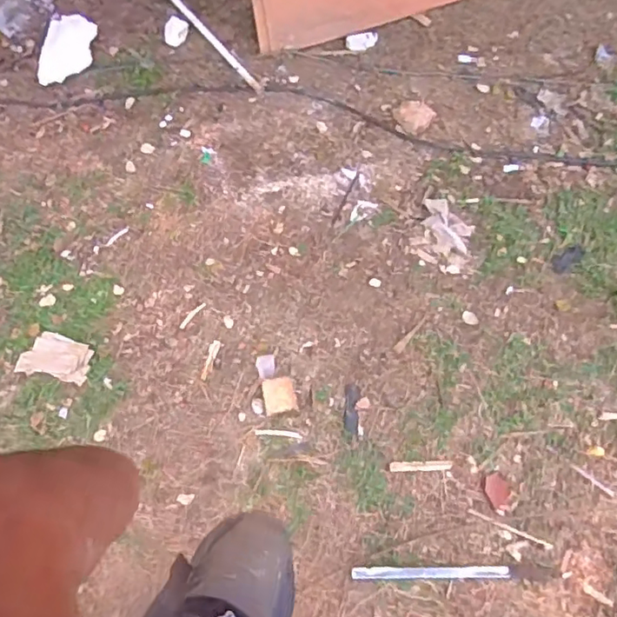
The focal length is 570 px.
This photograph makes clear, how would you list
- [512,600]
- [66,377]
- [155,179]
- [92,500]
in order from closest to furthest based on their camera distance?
[92,500], [512,600], [66,377], [155,179]

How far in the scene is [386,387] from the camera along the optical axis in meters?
1.372

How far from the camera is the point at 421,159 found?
1625 millimetres

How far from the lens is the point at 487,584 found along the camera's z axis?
122.9 centimetres

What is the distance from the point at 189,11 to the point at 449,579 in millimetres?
1737

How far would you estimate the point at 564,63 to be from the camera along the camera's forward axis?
1.755m

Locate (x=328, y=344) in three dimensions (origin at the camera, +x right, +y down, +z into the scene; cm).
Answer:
(4.8, 8.9, 141.1)

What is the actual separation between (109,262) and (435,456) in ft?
3.128

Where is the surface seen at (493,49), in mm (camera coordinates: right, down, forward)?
(569, -796, 1755)

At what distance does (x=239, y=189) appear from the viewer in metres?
1.545

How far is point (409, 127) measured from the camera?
1.621m

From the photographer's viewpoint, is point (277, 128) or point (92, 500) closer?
point (92, 500)

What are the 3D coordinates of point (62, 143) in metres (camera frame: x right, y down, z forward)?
(-0.698, -0.466, 1.614)

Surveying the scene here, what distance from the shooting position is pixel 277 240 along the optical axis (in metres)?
1.509

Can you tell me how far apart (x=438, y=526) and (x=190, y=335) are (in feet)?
2.405

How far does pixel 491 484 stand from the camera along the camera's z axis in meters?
1.311

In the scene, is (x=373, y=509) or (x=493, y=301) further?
(x=493, y=301)

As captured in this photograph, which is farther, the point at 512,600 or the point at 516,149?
the point at 516,149

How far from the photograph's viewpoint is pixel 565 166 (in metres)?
1.614

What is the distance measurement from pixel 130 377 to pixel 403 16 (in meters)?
1.344

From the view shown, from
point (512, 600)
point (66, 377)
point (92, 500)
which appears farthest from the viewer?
point (66, 377)

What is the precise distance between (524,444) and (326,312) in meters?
0.567

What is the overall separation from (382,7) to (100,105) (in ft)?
2.925
